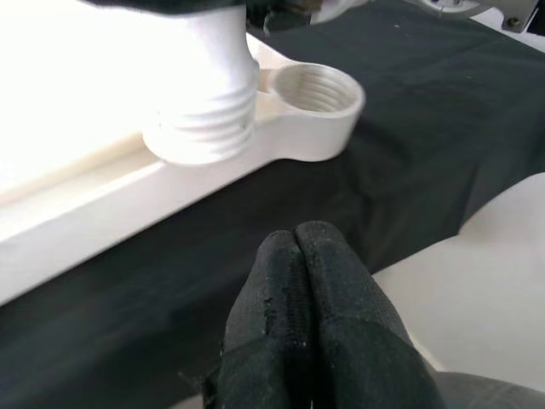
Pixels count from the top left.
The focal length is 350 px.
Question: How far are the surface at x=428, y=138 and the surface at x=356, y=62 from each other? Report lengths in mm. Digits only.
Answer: 105

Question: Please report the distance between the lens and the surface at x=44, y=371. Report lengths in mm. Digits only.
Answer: 159

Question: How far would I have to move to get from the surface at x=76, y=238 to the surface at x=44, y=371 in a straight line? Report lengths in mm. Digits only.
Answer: 62

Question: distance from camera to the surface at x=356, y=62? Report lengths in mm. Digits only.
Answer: 329

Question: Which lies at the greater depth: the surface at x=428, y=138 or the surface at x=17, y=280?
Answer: surface at x=428, y=138

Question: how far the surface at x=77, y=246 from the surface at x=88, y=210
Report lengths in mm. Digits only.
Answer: 27

